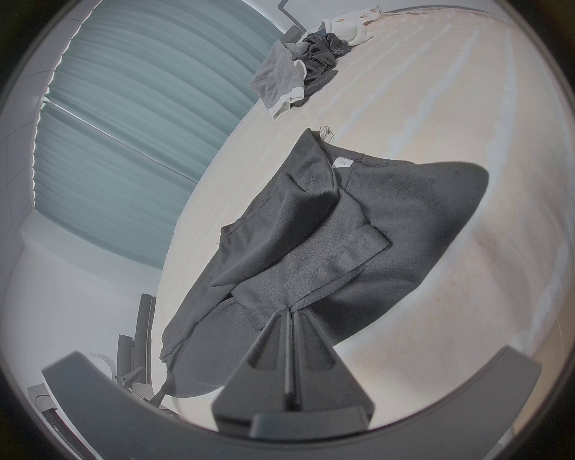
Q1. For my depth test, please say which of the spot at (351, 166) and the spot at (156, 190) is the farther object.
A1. the spot at (156, 190)

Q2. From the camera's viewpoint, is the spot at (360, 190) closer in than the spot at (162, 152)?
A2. yes

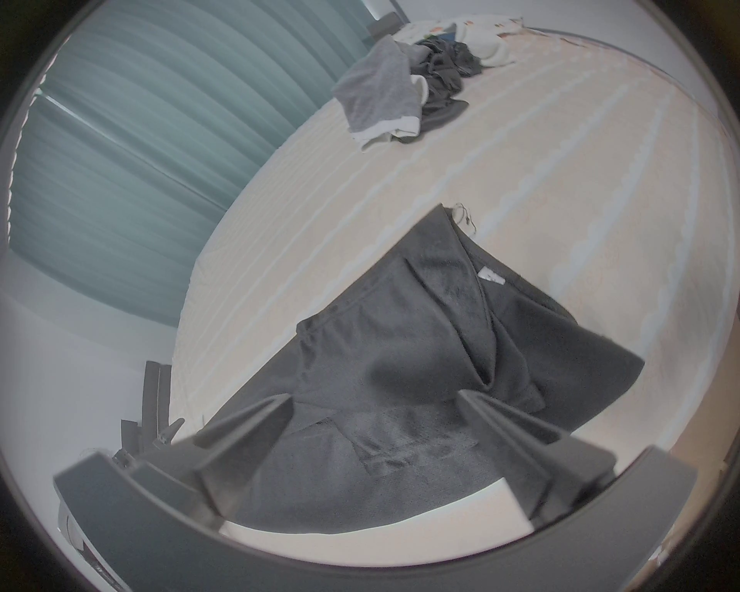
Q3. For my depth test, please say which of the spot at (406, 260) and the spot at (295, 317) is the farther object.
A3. the spot at (295, 317)

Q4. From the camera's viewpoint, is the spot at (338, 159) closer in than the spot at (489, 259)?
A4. no

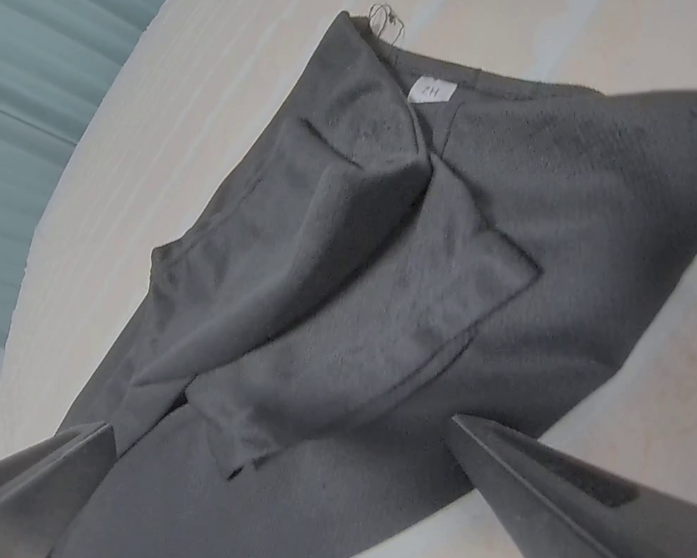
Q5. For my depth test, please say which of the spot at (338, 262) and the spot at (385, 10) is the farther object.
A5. the spot at (385, 10)

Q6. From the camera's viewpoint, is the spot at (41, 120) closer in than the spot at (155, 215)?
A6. no

